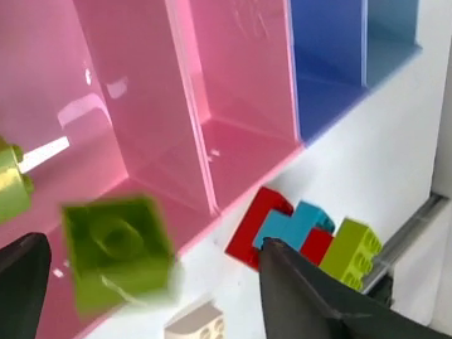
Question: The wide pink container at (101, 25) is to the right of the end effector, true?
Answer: no

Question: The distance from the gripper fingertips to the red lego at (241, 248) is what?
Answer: 0.255 m

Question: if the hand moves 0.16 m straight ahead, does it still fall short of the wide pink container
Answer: no

